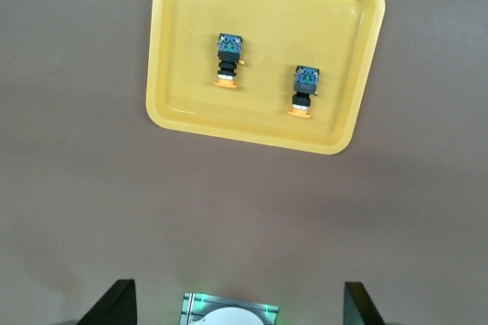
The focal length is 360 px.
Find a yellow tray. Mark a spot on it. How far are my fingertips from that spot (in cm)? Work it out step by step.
Where the fingertips would meet: pixel (244, 290), depth ~ 16.4 cm
Yellow tray: pixel (296, 16), depth ~ 54.1 cm
Forward = object depth - fingertip depth = 54.1 - 16.4 = 37.7 cm
Right of the fingertips ~ 5.6 cm
Down from the fingertips ~ -28.3 cm
Distance = sqrt(forward**2 + right**2 + down**2) = sqrt(37.7**2 + 5.6**2 + (-28.3)**2) = 47.5 cm
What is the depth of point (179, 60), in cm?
55.8
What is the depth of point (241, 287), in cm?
70.6
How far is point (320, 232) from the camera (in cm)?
66.8
